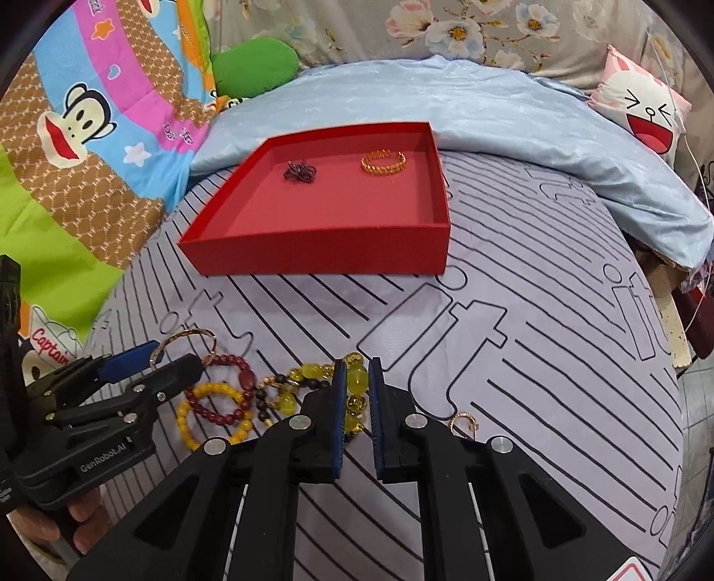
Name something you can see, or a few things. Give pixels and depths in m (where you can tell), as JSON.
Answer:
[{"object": "pink laughing-face pillow", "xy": [643, 115]}, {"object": "green cushion", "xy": [256, 68]}, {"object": "grey sheet", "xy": [535, 339], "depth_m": 0.167}, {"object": "cartoon monkey blanket", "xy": [80, 128]}, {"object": "pale blue quilt", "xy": [468, 103], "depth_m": 0.406}]

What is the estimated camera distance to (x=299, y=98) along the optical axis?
21.50 inches

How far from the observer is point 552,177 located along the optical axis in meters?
0.29

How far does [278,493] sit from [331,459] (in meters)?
0.02

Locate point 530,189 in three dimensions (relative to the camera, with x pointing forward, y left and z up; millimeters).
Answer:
(270, -210, 136)

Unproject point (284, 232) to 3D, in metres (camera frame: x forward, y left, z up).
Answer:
(0.193, 0.054, 0.050)

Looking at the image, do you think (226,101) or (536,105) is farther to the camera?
(226,101)

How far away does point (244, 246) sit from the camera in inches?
8.36

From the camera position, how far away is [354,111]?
0.41 metres

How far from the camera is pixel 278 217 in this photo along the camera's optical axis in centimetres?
29.4

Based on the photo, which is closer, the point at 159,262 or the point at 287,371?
the point at 287,371

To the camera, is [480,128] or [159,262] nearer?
[159,262]

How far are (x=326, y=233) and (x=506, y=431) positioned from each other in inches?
6.98

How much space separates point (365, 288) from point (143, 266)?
314mm

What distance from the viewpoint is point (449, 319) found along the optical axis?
18.9cm

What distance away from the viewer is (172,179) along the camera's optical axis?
39.3 centimetres

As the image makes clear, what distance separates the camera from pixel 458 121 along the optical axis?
0.34 metres
